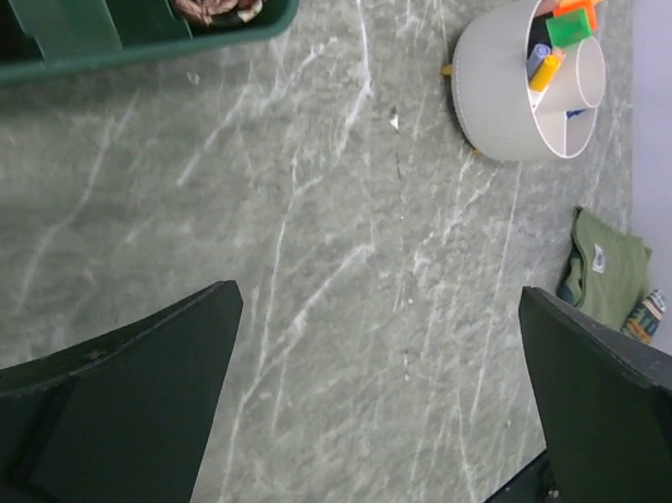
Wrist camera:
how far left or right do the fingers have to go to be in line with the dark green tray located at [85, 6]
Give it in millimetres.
About 160 millimetres to the left, I think.
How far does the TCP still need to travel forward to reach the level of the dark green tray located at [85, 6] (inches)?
The dark green tray located at [85, 6] is 7 inches ahead.
